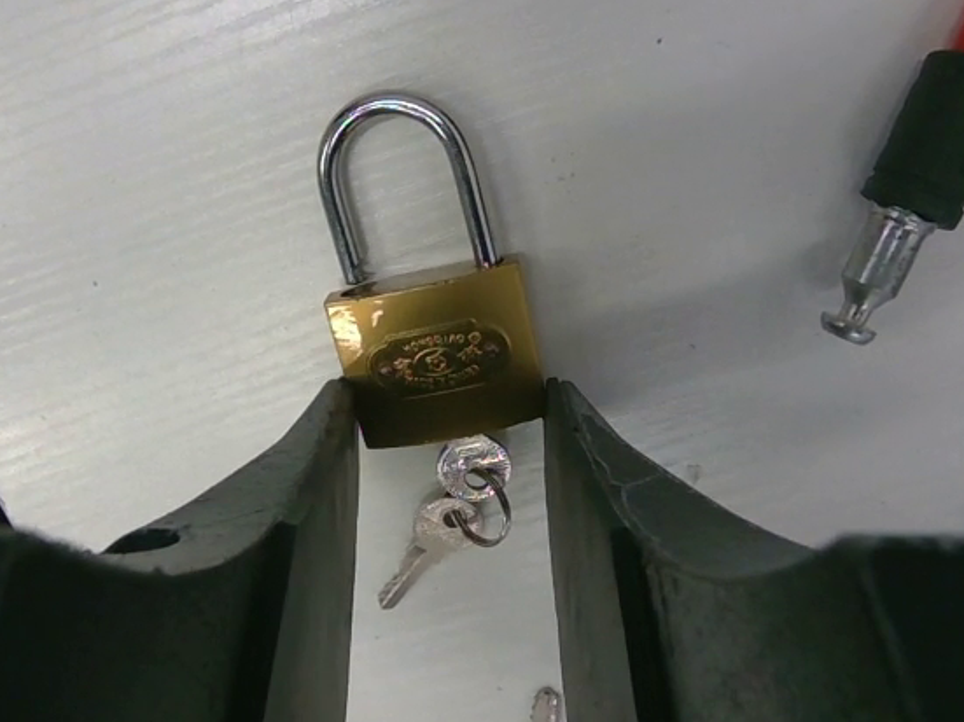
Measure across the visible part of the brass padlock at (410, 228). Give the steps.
True size ~ 6.5 cm
Edge pixels: (384, 94), (453, 438)
Apparent size = sqrt((453 - 384)**2 + (438 - 94)**2) = 351 px
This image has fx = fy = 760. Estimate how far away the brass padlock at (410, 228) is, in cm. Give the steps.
Distance = focal length * true size / apparent size = 760 * 6.5 / 351 = 14.1 cm
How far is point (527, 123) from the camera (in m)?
0.136
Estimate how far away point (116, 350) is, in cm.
15.7
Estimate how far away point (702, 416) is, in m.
0.151
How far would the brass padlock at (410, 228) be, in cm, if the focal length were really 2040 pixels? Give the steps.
Distance = focal length * true size / apparent size = 2040 * 6.5 / 351 = 37.8 cm
